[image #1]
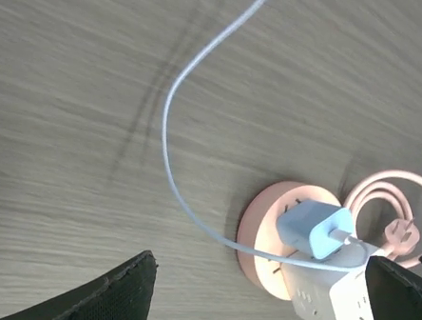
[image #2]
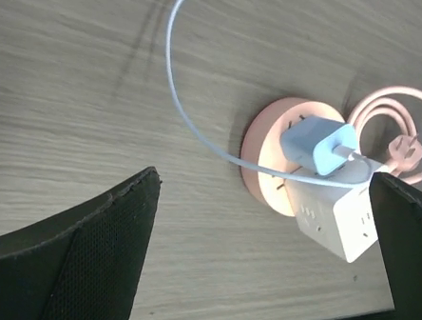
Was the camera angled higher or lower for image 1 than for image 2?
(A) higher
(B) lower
A
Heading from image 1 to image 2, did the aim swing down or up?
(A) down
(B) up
A
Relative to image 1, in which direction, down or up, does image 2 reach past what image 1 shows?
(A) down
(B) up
A
